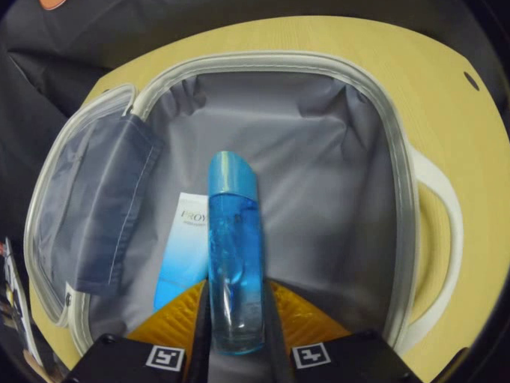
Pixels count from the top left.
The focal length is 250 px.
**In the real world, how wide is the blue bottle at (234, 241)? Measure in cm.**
3.7 cm

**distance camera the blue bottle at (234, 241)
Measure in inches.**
6.3 in

